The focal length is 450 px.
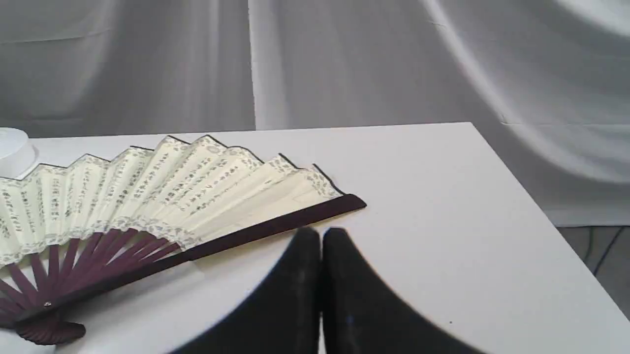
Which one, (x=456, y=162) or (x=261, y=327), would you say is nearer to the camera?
(x=261, y=327)

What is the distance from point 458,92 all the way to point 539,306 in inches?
41.72

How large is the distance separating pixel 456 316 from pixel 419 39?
1.05 metres

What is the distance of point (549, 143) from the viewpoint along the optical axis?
1439mm

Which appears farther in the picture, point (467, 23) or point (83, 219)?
point (467, 23)

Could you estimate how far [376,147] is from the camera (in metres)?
0.62

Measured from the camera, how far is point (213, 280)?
1.319ft

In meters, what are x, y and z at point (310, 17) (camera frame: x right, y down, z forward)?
(-0.026, -0.377, 1.265)

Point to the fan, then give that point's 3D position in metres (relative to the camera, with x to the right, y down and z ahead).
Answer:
[148, 196], at (-0.193, 0.051, 0.505)

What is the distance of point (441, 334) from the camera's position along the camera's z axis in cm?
6.7

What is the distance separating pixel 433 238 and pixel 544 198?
1.28m

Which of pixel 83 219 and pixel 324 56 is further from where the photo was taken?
pixel 324 56

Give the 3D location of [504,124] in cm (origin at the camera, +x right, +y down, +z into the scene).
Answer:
(57.3, -8.5, 139.8)

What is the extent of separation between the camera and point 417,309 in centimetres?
36.4

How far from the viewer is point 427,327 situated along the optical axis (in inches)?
2.72

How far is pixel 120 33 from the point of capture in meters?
1.31

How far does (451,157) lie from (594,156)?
44.73 inches

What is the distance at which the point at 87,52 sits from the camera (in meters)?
1.33
